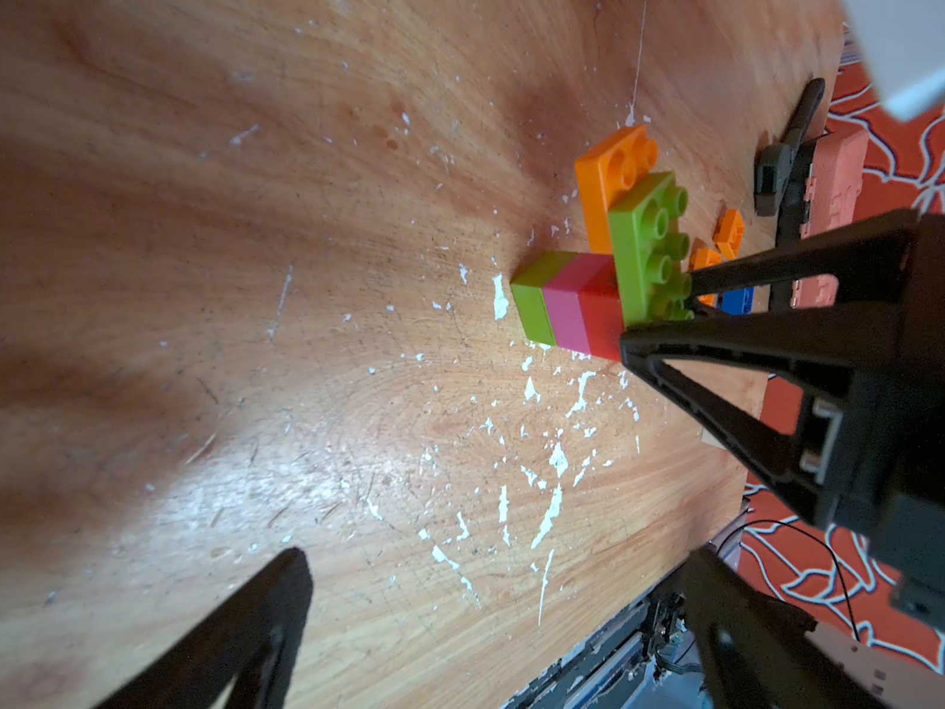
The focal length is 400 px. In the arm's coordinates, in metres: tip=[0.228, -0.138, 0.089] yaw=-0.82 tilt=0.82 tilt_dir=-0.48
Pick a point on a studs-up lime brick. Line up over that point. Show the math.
Studs-up lime brick: pixel (651, 247)
Where the gripper would land: (351, 456)
Offset right in the image ≈ 0.087 m
Offset up in the image ≈ 0.071 m
Image right, in the arm's axes = (cos(yaw), sin(yaw)) = (cos(-0.82), sin(-0.82)) = (0.682, -0.731)
Image up, in the arm's axes = (-sin(yaw), cos(yaw)) = (0.731, 0.682)
Move = offset right × image right + offset up × image up = 0.087 × (0.682, -0.731) + 0.071 × (0.731, 0.682) = (0.111, -0.015) m
New position = tip + move = (0.228, -0.138) + (0.111, -0.015) = (0.339, -0.153) m
Distance to move = √(0.111² + (-0.015)²) = 0.112 m
Lined up before the move (within 0.02 m)? 0.112 ≥ 0.02, so no
